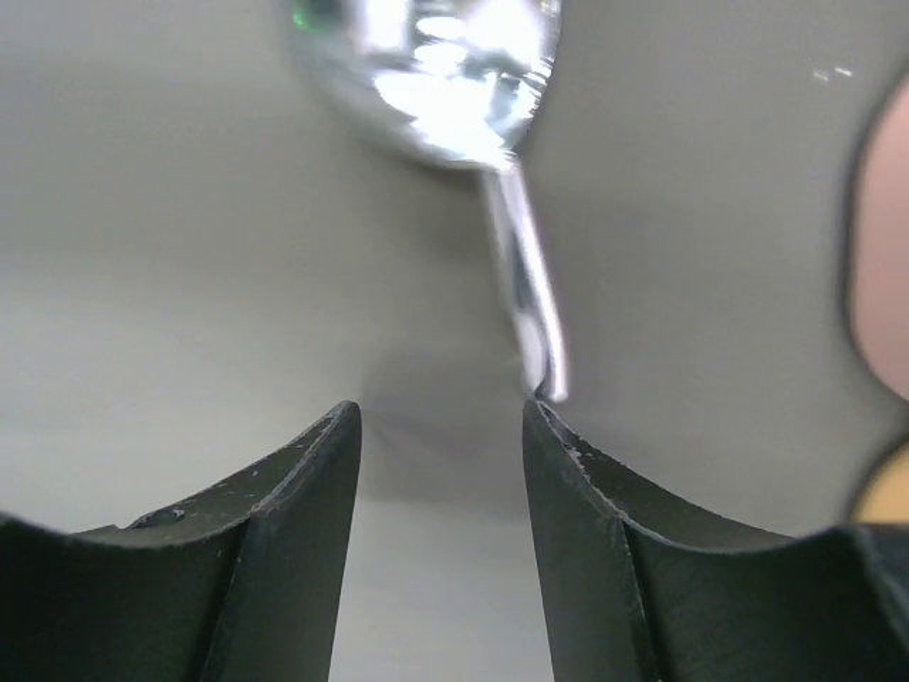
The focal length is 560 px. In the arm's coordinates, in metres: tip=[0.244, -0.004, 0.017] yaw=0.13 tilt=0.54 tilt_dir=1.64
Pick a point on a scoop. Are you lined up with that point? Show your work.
Scoop: at (436, 78)
Going straight down, the gripper lands at: (439, 404)
Offset right in the image ~ -0.001 m
Offset up in the image ~ 0.084 m
Image right, in the arm's axes = (cos(yaw), sin(yaw)) = (cos(0.13), sin(0.13)) = (0.992, 0.130)
Image up, in the arm's axes = (-sin(yaw), cos(yaw)) = (-0.130, 0.992)
Move = offset right * image right + offset up * image up = -0.001 * (0.992, 0.130) + 0.084 * (-0.130, 0.992) = (-0.012, 0.083) m
New position = tip + move = (0.244, -0.004) + (-0.012, 0.083) = (0.232, 0.079) m
Distance to move = sqrt((-0.012)**2 + 0.083**2) = 0.084 m
Lined up (within 0.02 m)? 0.084 >= 0.02, so no
